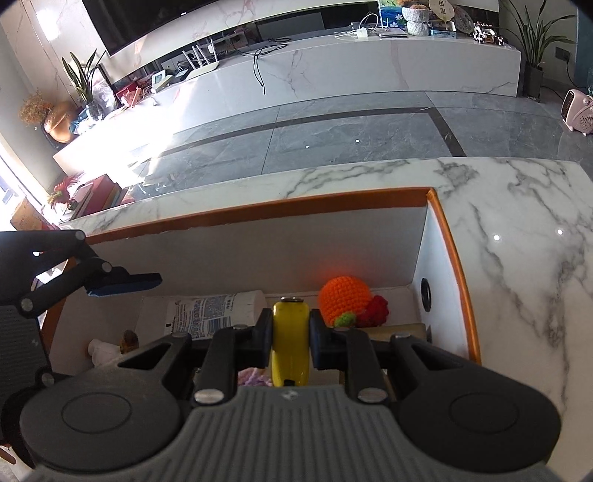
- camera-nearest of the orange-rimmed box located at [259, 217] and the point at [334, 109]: the orange-rimmed box located at [259, 217]
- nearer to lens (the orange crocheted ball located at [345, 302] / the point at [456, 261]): the point at [456, 261]
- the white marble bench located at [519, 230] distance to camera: 0.224 meters
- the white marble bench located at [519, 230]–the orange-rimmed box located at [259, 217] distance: 0.271 meters
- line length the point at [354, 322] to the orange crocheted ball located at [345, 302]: 0.016 meters
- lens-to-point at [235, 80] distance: 1.254 meters
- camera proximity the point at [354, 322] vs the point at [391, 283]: the point at [354, 322]
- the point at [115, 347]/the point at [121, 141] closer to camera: the point at [115, 347]
